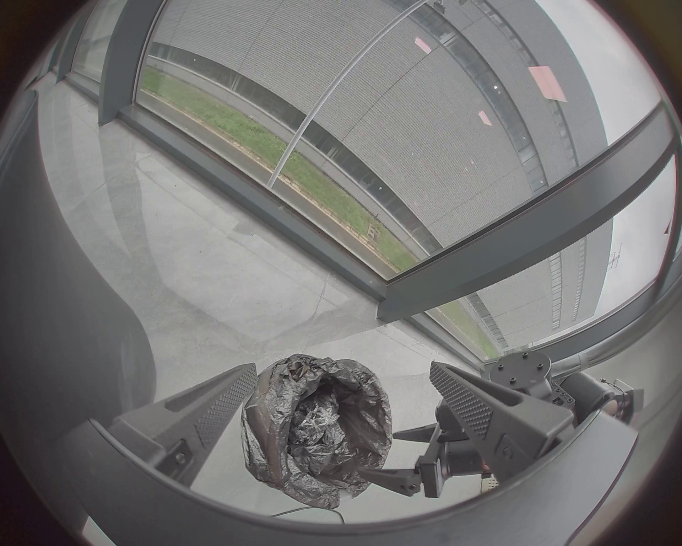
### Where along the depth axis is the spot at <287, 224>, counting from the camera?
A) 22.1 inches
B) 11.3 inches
A

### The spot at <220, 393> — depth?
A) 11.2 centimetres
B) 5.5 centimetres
B

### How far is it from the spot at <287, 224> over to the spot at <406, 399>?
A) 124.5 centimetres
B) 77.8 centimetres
B

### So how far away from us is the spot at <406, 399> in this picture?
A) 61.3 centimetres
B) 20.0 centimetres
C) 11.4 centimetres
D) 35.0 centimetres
A

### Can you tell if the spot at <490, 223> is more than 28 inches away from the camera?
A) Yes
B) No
B

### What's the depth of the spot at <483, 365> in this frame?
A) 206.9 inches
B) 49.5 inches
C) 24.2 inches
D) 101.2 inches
B

